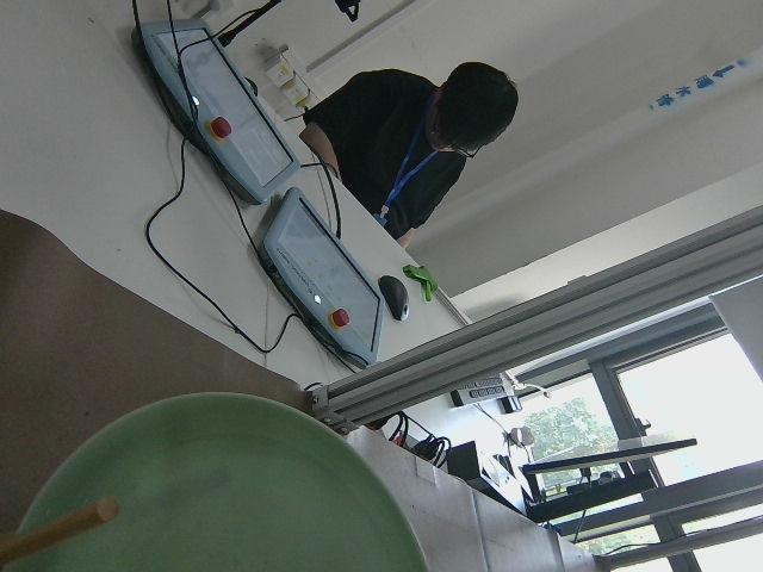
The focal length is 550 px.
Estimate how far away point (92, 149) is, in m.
0.637
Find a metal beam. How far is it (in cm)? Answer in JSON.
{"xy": [535, 344], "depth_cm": 53.2}
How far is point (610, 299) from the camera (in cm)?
49.1
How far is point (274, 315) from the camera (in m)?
0.823
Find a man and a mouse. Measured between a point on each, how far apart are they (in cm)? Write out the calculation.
Man: pixel (411, 132), depth ≈ 149.9 cm
Mouse: pixel (394, 297), depth ≈ 120.9 cm
Gap in the image plane ≈ 44.5 cm
Depth gap = 149.9 − 120.9 = 29.0 cm
Distance = √(gap in the image plane² + depth gap²) = √(44.5² + 29.0²) = 53.1 cm
